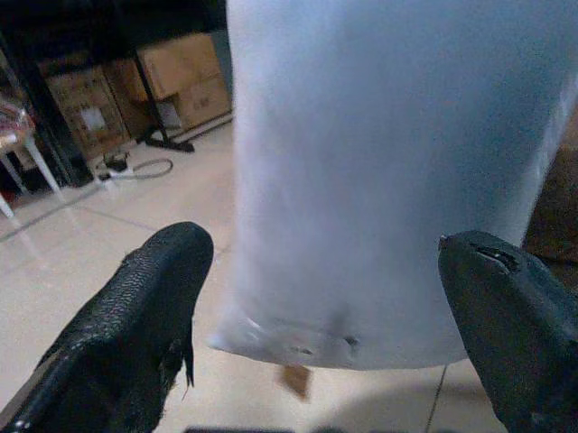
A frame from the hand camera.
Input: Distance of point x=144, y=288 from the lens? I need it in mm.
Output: 66 mm
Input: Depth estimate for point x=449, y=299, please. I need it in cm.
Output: 9.7 cm
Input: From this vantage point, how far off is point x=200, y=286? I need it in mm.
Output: 92 mm
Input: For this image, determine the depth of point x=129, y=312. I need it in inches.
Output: 2.4 in
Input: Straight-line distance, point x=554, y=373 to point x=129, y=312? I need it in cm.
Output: 7.2 cm
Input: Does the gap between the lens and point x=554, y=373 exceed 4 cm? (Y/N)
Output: Y
